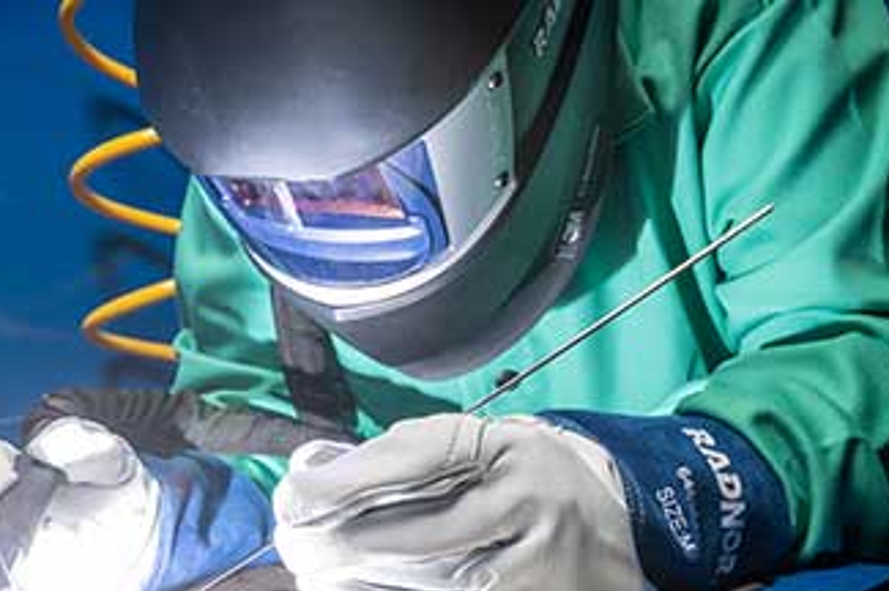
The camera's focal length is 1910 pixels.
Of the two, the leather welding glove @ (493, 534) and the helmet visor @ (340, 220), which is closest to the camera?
The leather welding glove.

